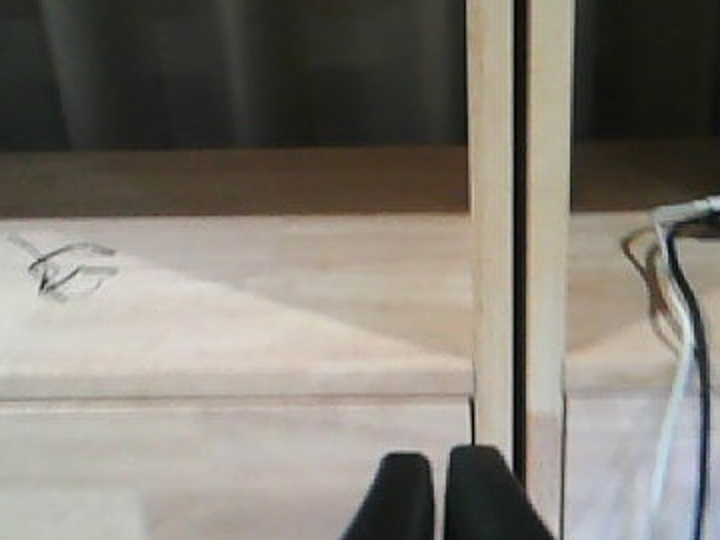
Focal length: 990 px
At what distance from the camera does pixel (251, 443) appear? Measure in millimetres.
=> Approximately 479 mm.
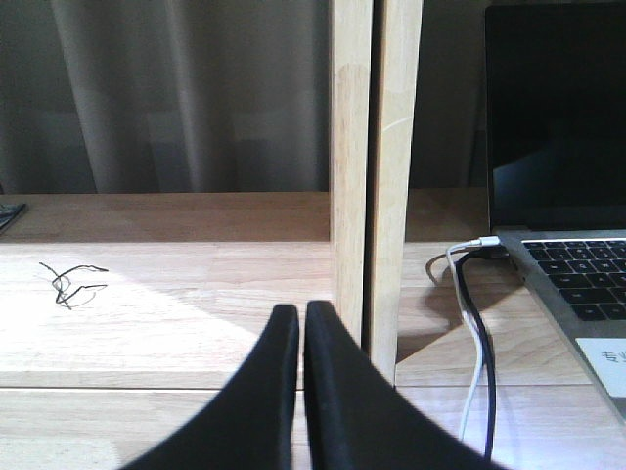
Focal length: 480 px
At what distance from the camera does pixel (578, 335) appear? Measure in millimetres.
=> Approximately 335 mm.
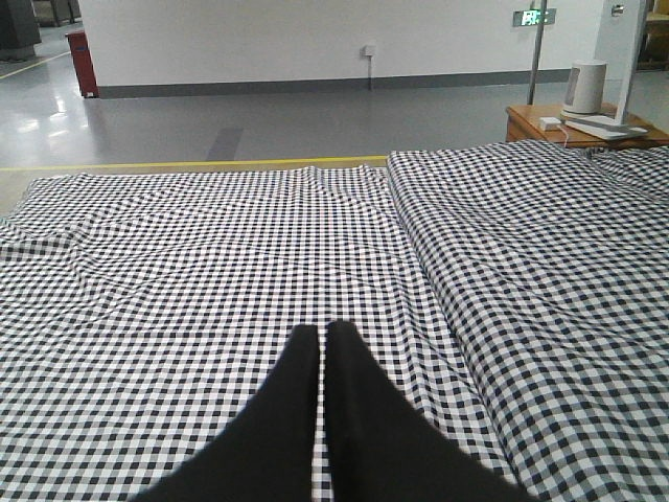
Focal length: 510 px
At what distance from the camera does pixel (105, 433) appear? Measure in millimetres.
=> Approximately 669 mm.
